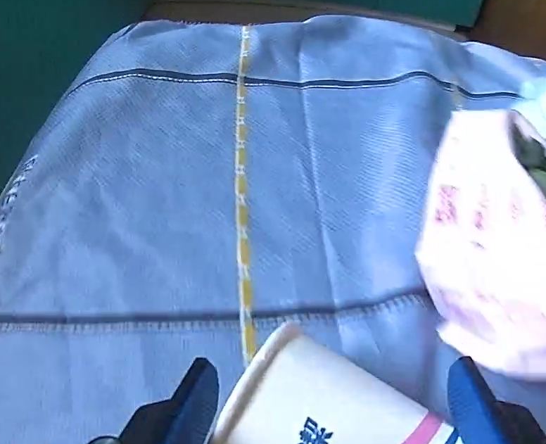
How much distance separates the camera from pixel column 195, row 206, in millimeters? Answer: 205
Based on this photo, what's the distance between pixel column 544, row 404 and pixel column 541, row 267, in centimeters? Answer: 6.3
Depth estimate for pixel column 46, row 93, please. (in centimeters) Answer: 80.0
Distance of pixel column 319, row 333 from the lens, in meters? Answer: 0.166
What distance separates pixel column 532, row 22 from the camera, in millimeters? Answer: 1138
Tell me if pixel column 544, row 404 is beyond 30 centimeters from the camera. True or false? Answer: False.
